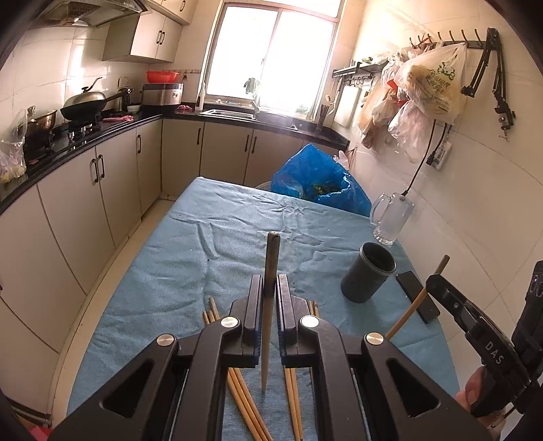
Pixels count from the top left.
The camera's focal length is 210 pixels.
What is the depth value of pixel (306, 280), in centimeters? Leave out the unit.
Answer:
40.1
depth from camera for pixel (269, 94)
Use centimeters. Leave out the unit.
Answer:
176.1
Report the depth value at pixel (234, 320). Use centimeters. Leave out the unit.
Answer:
8.0
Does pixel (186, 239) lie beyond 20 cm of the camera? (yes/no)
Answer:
Yes.
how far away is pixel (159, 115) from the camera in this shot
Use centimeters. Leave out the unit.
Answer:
122.1
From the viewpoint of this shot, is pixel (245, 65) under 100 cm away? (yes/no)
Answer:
No.
